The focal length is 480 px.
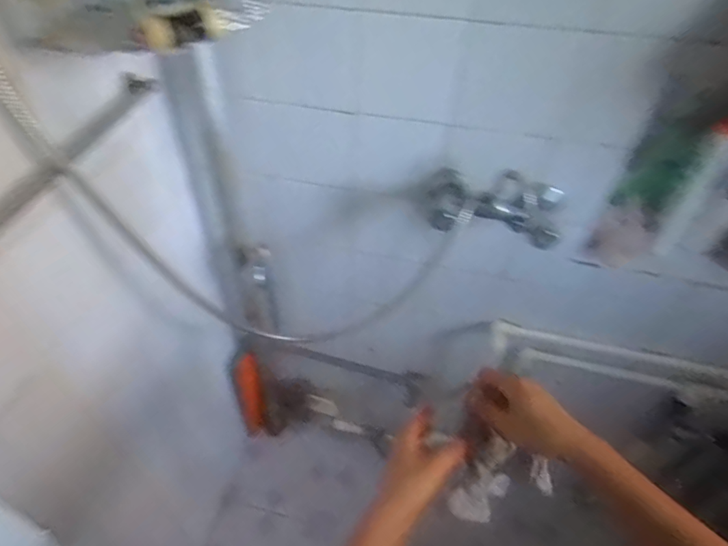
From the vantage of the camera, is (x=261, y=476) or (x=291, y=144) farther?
(x=261, y=476)

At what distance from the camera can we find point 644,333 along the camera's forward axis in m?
0.955

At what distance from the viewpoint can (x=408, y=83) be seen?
76.2cm

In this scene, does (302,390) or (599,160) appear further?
(302,390)

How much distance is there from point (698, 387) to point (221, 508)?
1120mm

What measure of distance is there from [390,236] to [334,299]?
234 mm

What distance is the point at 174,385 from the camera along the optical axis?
100.3 centimetres

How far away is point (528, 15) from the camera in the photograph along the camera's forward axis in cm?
69.4

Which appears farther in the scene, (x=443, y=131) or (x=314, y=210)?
(x=314, y=210)

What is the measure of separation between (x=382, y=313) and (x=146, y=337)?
19.43 inches

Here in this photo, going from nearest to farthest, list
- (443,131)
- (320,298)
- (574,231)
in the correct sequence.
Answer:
(443,131) → (574,231) → (320,298)

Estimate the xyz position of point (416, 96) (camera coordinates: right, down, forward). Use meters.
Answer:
(0.082, -0.284, 0.776)

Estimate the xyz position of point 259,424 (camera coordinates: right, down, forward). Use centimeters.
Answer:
(-29.1, 41.9, 130.4)

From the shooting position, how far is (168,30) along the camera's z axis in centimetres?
43.7

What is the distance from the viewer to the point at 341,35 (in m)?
0.724

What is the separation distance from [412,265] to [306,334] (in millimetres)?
333

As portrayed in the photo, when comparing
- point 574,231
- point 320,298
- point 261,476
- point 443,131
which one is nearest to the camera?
point 443,131

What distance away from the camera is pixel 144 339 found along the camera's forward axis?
0.842 meters

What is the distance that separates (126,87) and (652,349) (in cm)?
103.3

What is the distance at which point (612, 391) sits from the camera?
105.5 centimetres

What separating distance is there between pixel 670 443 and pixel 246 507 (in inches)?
40.35

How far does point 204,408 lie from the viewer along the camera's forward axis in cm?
114.2

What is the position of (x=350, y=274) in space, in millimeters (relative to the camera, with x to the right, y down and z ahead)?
(-31, 2, 1023)
